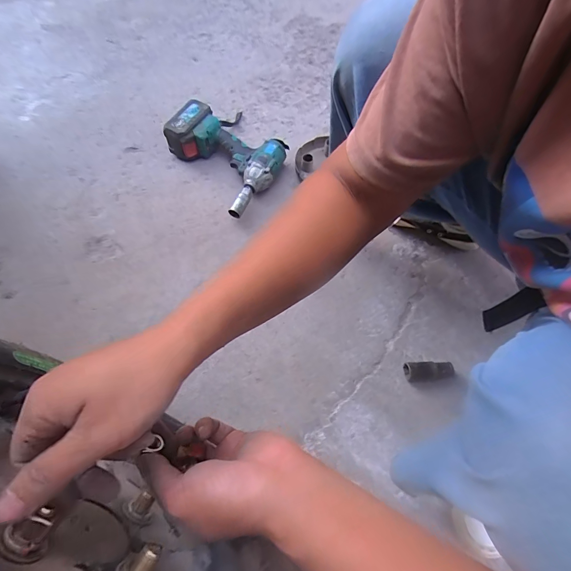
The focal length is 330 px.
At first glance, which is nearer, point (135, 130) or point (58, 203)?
point (58, 203)

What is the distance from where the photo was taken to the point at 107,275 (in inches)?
24.34

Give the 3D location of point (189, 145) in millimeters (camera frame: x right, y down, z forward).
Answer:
(-203, -296, 687)

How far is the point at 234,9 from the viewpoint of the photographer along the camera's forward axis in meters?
0.955

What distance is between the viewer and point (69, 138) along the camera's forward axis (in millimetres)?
749

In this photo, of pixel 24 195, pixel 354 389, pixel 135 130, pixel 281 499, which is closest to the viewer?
pixel 281 499

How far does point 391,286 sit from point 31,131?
0.868m

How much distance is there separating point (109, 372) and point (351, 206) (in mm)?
223

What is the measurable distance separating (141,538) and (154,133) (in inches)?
30.71

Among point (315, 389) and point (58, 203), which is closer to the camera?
point (315, 389)

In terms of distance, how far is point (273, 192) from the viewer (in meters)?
0.702

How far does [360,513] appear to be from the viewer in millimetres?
206

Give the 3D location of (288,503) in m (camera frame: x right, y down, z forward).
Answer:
(0.002, 0.136, 0.203)

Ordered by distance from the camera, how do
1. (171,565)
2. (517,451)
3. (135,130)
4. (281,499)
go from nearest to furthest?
(517,451)
(281,499)
(171,565)
(135,130)

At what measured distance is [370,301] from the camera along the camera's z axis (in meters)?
0.615

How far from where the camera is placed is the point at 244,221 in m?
0.678

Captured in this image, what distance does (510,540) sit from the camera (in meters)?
0.159

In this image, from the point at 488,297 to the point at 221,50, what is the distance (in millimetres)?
925

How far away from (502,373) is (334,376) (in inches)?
14.47

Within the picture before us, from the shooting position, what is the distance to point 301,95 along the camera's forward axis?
2.720 feet

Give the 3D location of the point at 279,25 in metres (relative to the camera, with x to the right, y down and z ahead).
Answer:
(-0.017, -0.753, 0.942)

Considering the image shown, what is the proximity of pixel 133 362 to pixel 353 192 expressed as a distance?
21.6cm

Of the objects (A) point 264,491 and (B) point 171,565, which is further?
(B) point 171,565
